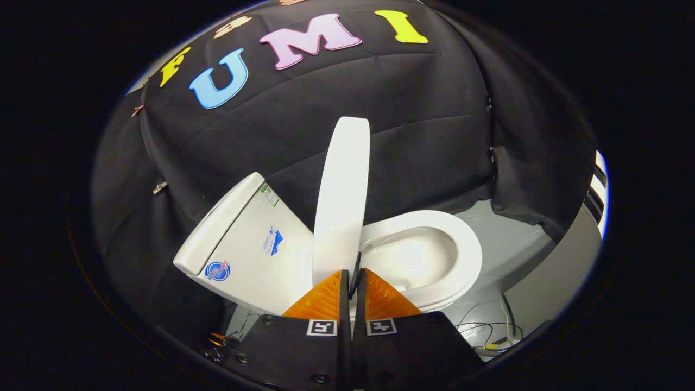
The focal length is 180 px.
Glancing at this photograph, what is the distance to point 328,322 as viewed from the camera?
6.5 centimetres

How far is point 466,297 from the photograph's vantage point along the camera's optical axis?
52.8 centimetres

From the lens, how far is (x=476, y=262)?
28.3 cm

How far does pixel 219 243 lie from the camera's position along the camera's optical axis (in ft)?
0.911

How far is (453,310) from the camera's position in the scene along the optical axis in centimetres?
50.4

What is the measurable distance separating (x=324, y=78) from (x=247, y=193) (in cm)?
61.0

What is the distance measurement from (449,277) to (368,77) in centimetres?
84.9

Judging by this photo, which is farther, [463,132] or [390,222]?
[463,132]

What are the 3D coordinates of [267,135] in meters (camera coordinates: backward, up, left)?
(-0.690, 0.330, 0.393)

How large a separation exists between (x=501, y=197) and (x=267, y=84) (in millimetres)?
1473

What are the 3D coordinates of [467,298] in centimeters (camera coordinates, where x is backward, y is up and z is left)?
(-52.0, -52.4, -51.8)

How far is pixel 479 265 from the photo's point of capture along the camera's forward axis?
27.7 cm

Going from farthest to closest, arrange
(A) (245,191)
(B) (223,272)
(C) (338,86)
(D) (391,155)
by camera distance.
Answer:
1. (D) (391,155)
2. (C) (338,86)
3. (A) (245,191)
4. (B) (223,272)

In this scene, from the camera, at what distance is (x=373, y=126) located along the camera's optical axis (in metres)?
0.730

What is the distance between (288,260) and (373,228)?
0.275 meters

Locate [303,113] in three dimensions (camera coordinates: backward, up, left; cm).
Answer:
(-65.7, 41.9, 21.4)

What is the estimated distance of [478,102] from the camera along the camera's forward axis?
628 millimetres

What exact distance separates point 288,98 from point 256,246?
67.4cm

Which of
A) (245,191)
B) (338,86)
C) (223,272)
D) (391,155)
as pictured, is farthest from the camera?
(391,155)

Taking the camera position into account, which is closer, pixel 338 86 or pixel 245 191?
pixel 245 191

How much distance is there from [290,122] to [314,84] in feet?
0.733

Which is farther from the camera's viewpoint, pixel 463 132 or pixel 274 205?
pixel 463 132

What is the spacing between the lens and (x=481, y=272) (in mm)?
594
